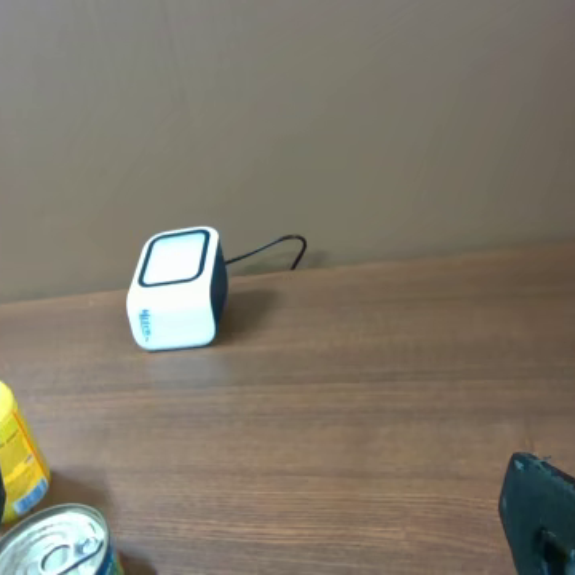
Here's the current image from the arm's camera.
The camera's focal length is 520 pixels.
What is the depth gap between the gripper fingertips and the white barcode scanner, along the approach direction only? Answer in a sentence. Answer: Ignoring sideways offset, the white barcode scanner is ahead of the fingertips along the approach axis by 409 mm.
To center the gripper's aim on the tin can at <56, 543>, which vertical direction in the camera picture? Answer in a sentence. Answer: The gripper, to aim squarely at the tin can at <56, 543>, must move in the image down.
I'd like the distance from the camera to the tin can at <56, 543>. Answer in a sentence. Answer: Relative to the camera, the tin can at <56, 543> sits at a depth of 294 mm.
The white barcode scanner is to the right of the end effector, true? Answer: No
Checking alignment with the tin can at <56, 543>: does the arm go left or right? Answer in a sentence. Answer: Aligning the TCP with the tin can at <56, 543> requires a shift to the left.
